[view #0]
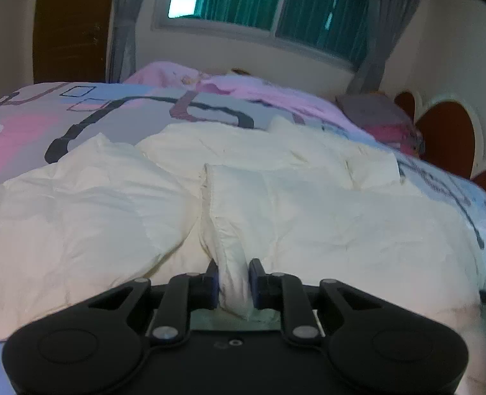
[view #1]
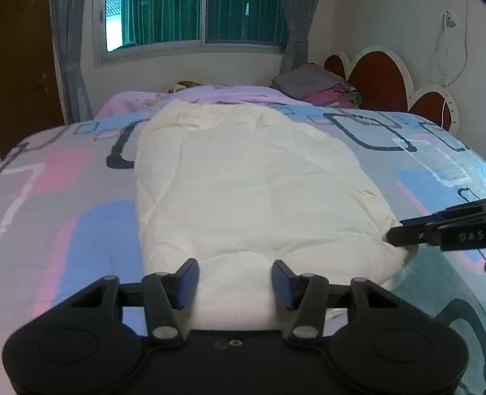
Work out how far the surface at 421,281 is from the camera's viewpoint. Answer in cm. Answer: About 22.0 centimetres.
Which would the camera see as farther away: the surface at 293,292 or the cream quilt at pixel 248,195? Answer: The cream quilt at pixel 248,195, by depth.
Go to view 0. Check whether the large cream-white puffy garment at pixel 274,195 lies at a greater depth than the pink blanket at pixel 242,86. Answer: nope
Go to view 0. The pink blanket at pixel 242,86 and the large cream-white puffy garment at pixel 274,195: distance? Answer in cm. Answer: 53.7 centimetres
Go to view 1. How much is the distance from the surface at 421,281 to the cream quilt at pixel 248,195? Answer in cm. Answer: ~24.5 centimetres
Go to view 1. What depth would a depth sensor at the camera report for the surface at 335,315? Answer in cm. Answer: Maybe 17.4 centimetres.
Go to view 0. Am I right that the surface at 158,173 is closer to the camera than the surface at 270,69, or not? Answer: yep
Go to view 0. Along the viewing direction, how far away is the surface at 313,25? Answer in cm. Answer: It's roughly 138.5 centimetres from the lens.
